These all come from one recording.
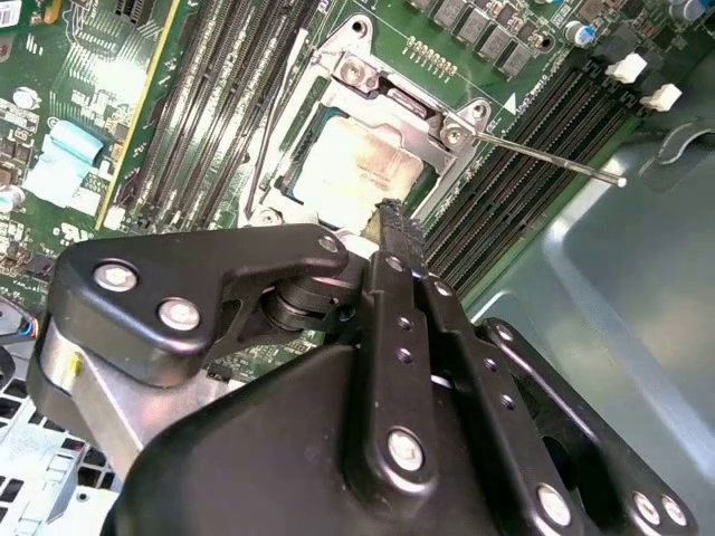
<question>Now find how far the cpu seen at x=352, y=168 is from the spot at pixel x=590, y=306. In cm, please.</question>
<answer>11 cm</answer>
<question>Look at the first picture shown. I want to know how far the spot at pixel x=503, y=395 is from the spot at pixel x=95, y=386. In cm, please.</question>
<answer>7 cm</answer>
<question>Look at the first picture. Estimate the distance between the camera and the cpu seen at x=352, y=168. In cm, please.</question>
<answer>18 cm</answer>
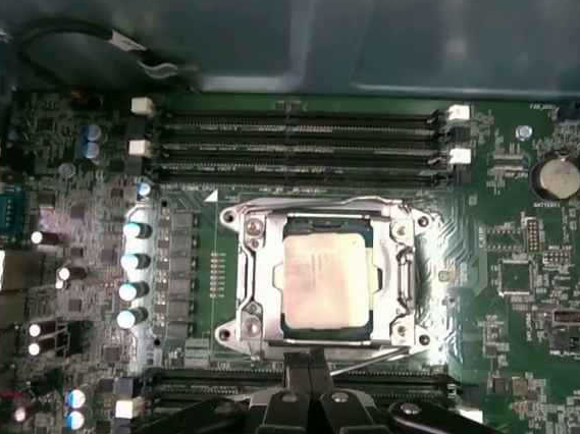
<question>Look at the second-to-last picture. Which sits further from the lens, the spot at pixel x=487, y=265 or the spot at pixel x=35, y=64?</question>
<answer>the spot at pixel x=487, y=265</answer>
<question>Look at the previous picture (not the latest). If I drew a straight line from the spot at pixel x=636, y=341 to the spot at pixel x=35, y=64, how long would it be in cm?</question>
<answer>23 cm</answer>
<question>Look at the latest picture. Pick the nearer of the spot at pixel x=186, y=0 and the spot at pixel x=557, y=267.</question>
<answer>the spot at pixel x=186, y=0</answer>
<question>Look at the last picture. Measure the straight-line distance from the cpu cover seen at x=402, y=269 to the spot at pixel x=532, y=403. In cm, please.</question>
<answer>9 cm</answer>
